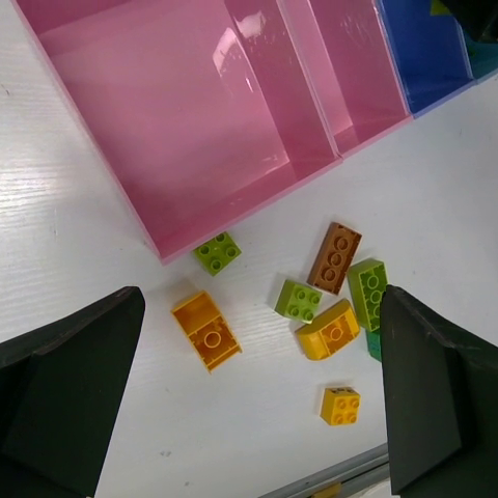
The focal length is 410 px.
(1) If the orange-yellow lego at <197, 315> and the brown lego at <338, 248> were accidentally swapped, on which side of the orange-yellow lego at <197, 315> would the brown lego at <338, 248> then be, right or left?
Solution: left
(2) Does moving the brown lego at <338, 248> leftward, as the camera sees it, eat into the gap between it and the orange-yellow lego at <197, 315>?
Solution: yes
